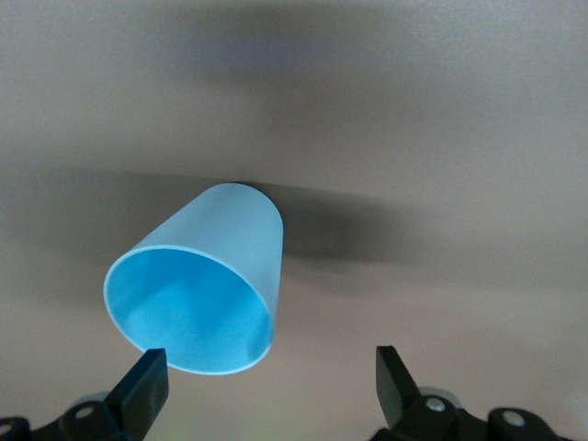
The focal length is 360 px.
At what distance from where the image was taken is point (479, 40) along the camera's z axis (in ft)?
0.532

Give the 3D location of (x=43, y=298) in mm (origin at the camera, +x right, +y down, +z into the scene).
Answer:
(-216, 65, 301)

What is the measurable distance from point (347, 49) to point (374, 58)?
14 millimetres

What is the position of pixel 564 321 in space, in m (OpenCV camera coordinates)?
(0.177, 0.065, 0.232)

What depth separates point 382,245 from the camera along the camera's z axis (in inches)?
8.86

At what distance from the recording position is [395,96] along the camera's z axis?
0.589 feet

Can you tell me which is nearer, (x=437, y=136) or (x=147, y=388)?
(x=147, y=388)

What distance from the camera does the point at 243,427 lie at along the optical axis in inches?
14.01

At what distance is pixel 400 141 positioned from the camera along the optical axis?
190mm

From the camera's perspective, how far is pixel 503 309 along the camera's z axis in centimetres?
23.5

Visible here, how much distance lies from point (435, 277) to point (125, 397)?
188 mm

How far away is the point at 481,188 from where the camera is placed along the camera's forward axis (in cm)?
19.7

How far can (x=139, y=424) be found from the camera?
12.2cm

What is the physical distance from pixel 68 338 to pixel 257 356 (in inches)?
9.95

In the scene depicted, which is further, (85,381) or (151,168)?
(85,381)

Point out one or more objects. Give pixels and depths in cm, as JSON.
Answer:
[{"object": "cup", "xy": [204, 292], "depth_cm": 21.5}]

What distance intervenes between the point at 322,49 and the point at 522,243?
160 mm
